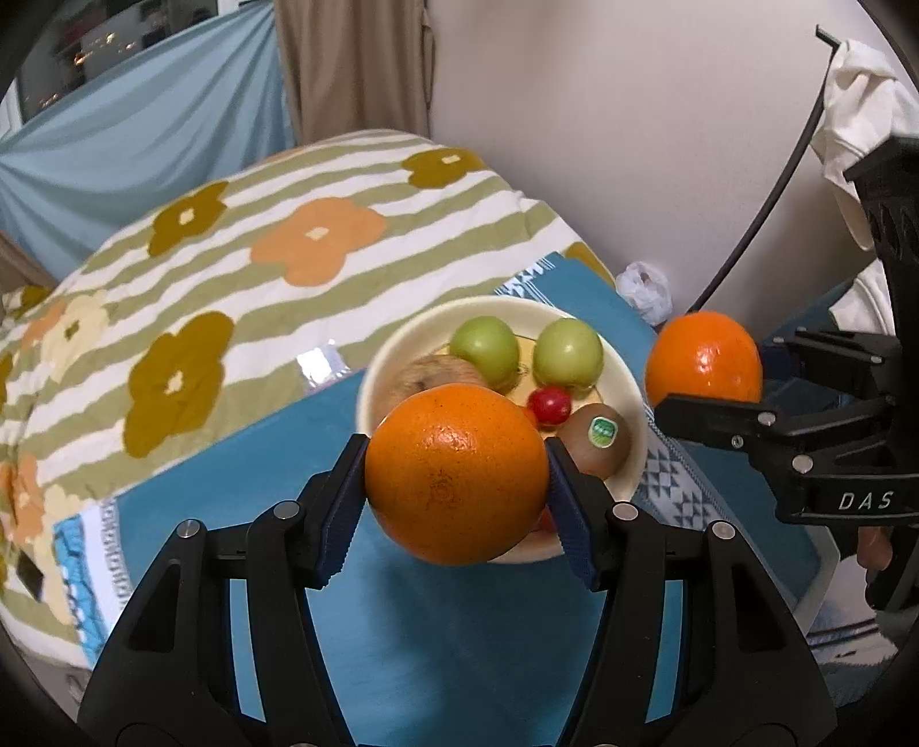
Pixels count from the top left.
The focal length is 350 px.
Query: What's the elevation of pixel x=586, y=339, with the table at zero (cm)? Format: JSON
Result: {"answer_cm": 4.9}
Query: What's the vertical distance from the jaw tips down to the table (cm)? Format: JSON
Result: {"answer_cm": 11.1}
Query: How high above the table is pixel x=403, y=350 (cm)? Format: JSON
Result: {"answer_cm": 2.5}
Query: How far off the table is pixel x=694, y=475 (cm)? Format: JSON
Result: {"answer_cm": 0.0}
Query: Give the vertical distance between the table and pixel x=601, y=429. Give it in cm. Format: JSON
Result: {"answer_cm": 4.1}
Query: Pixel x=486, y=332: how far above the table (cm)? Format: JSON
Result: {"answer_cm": 5.1}
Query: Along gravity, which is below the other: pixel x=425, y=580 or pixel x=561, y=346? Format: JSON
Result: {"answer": "pixel x=425, y=580"}
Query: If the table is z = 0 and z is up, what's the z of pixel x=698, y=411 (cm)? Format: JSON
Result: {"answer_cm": 14.2}
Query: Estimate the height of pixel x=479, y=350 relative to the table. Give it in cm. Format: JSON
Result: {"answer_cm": 4.9}
